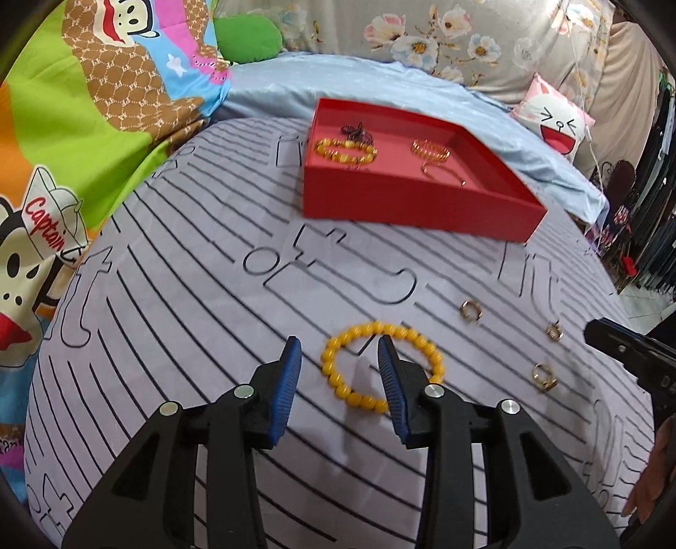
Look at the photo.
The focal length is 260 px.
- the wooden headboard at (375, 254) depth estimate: no wooden headboard in view
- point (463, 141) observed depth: 34.6 cm
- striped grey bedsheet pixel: (190, 296)
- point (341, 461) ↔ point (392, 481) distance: 2.9 cm
